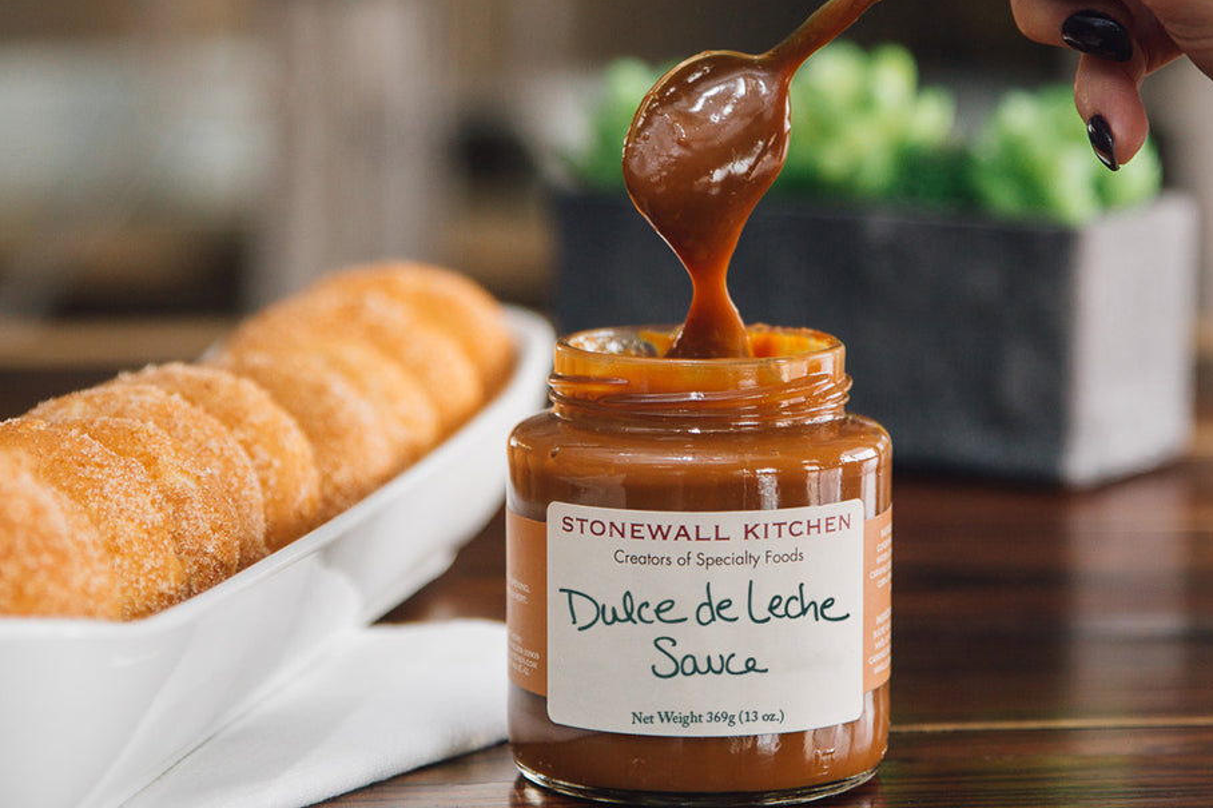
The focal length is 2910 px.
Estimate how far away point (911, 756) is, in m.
0.629
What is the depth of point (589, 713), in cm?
58.1
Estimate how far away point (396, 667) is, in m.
0.660
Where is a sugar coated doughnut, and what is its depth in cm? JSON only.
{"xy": [179, 470], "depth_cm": 61.7}
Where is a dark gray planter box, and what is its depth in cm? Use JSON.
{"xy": [947, 323], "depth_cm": 87.3}
